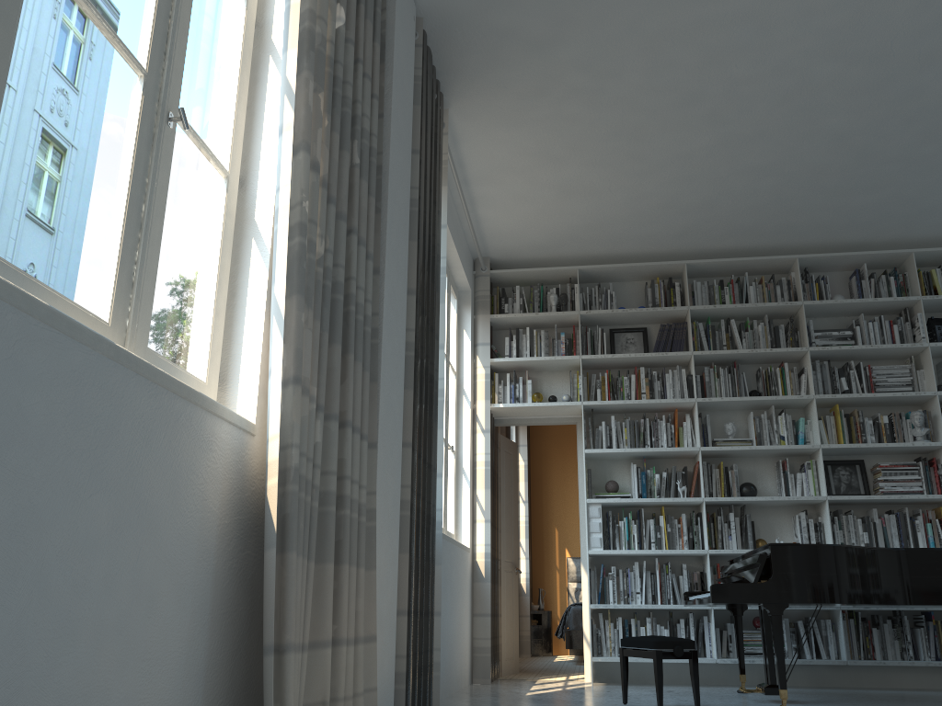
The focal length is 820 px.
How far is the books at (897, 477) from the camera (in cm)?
590.7
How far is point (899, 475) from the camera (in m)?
5.90
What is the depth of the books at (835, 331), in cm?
628.7
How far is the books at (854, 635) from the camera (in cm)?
563.8
